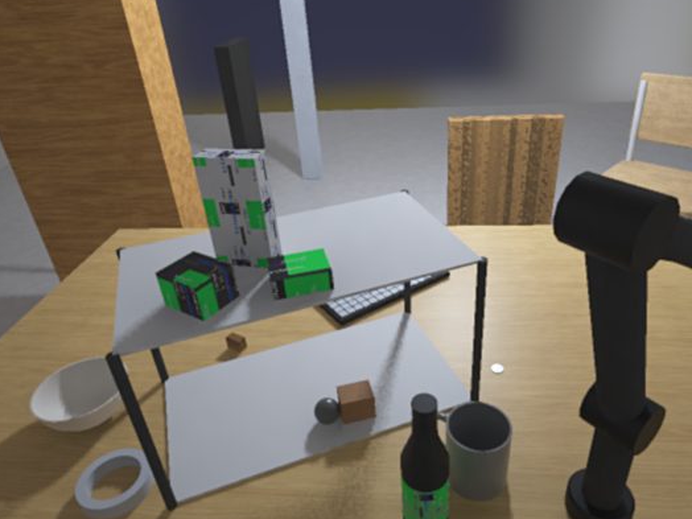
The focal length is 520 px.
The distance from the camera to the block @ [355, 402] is 83.7 cm.
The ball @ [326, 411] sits 83.7 cm from the camera.
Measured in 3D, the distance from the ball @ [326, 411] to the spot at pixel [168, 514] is 26.2 cm.
